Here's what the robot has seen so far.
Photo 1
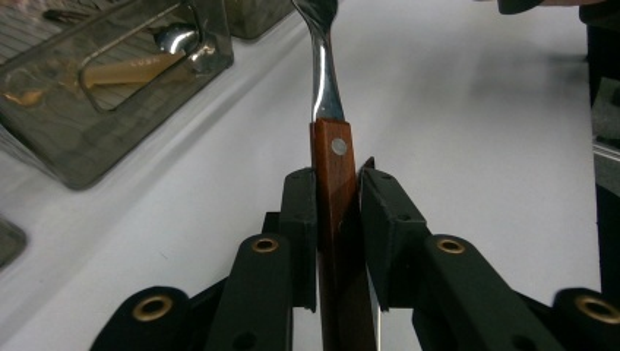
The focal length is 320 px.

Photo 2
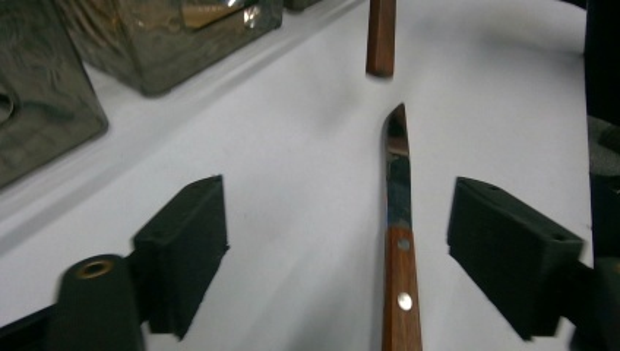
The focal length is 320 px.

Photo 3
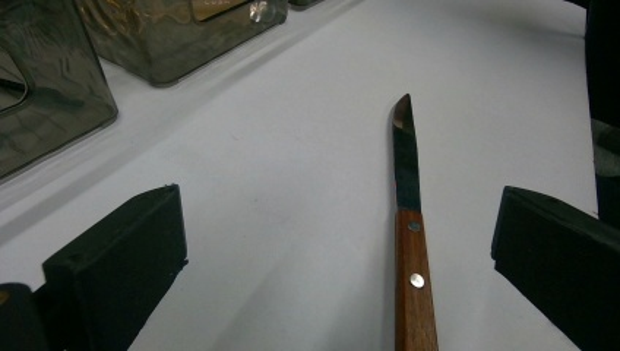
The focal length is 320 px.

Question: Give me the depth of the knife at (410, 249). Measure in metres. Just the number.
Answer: 0.140

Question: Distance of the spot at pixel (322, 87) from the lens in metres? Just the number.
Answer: 0.233

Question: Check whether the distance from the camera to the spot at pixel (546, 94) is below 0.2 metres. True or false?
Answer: False.

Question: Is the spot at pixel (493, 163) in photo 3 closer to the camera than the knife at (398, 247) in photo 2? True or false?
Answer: False.

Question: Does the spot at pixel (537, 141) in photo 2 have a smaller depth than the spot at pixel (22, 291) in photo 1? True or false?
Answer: False.

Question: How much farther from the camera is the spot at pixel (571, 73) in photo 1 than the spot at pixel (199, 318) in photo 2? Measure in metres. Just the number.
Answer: 0.138

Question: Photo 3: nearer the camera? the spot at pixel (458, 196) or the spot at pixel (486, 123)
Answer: spot at pixel (458, 196)

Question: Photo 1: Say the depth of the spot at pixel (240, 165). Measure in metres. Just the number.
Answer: 0.195

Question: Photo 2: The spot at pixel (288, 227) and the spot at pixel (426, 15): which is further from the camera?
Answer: spot at pixel (426, 15)

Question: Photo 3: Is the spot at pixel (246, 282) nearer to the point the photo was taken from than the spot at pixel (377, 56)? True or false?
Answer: True.

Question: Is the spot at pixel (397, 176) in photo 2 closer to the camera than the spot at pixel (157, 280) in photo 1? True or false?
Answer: False.

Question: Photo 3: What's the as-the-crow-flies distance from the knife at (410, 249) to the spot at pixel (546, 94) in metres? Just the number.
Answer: 0.226

